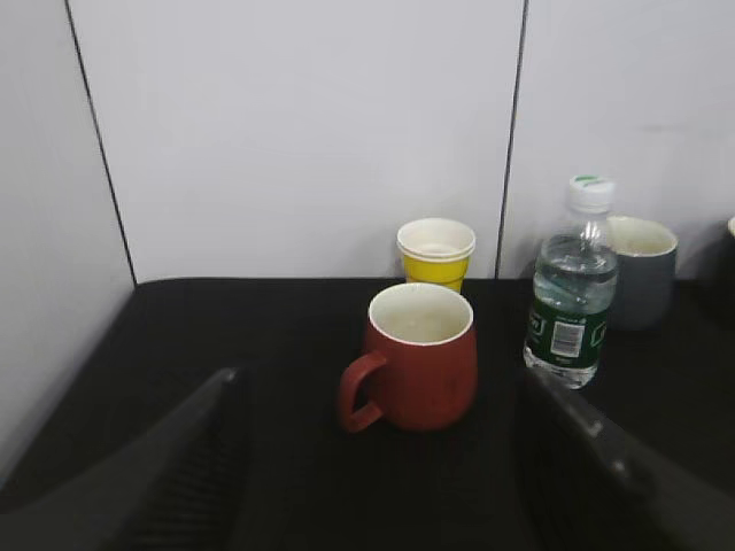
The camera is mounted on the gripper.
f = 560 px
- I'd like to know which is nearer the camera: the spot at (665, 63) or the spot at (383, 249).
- The spot at (665, 63) is in front.
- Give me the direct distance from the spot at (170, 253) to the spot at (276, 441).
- Somewhere around 0.285 meters.
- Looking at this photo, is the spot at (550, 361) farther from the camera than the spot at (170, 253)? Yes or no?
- no
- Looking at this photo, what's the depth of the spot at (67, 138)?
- About 0.510 meters.
